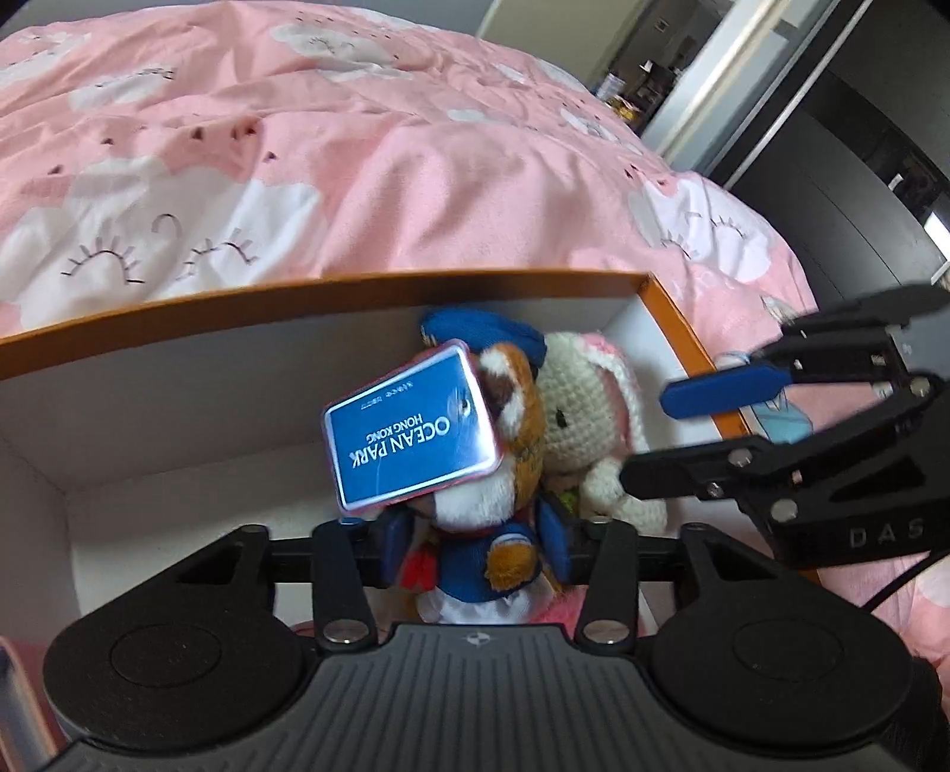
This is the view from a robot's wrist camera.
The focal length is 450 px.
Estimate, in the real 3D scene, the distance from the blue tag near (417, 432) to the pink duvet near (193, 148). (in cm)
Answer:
28.9 centimeters
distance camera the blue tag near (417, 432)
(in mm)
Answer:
126 millimeters
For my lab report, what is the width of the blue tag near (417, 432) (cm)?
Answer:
3.7 centimeters
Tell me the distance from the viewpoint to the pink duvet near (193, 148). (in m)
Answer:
0.235 meters
